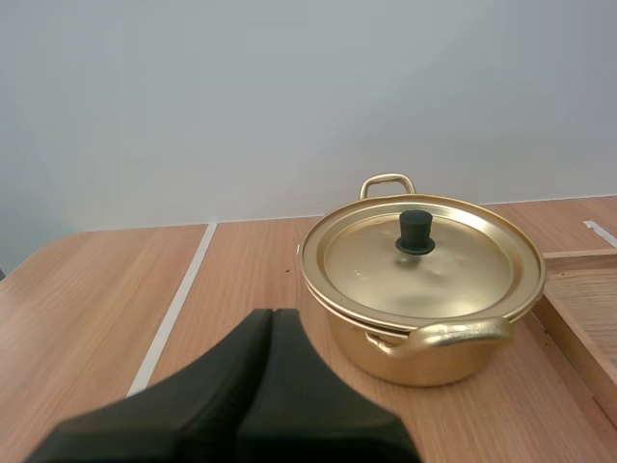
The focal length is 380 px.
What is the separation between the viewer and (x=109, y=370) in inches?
11.36

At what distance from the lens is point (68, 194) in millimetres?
472

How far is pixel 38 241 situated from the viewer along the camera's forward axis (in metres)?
0.51

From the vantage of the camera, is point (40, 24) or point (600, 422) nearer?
point (600, 422)

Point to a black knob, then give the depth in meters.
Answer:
(415, 232), 0.260 meters

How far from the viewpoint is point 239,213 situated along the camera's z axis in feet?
1.60

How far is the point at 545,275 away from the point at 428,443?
12.8 centimetres

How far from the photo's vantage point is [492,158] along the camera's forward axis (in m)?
0.45

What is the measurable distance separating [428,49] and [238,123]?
0.712 feet

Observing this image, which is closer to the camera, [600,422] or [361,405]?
[361,405]

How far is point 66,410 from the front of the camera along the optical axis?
0.26m

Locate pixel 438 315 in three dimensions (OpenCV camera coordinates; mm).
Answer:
(72, 50, 219)

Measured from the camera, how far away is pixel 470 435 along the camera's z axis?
226mm

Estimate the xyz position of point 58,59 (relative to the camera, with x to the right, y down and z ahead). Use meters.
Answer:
(-0.267, -0.178, 0.386)

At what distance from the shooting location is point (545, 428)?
0.23 m

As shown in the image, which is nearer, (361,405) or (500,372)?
(361,405)

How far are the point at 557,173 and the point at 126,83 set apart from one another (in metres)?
0.51

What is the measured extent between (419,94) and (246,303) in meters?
0.28
